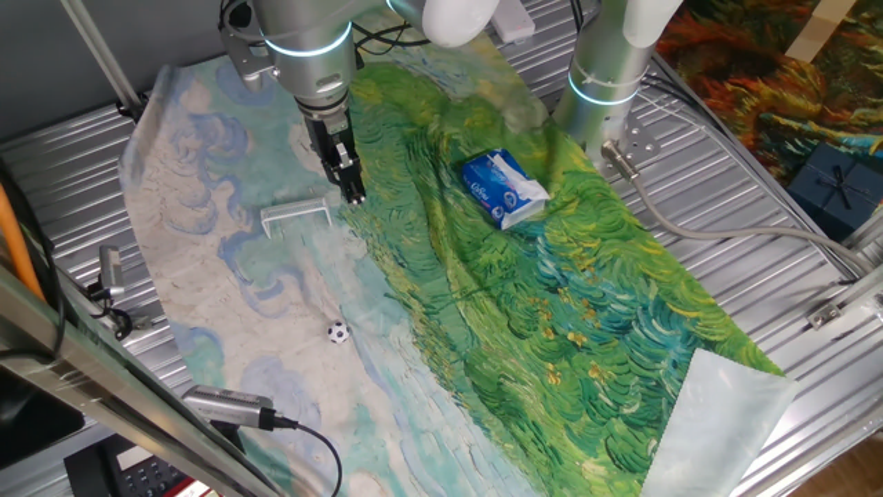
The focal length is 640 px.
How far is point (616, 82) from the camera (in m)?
1.040
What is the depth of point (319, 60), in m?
0.702
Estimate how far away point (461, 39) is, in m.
0.660
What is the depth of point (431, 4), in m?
0.618
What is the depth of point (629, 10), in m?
0.901
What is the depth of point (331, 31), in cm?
67.5
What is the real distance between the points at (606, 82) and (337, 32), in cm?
52.6
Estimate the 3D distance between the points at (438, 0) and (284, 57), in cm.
19.4
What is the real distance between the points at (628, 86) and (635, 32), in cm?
12.7
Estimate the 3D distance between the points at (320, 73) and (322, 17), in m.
0.077
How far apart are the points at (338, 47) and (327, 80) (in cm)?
4.4
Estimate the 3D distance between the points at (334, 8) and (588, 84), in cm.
54.3
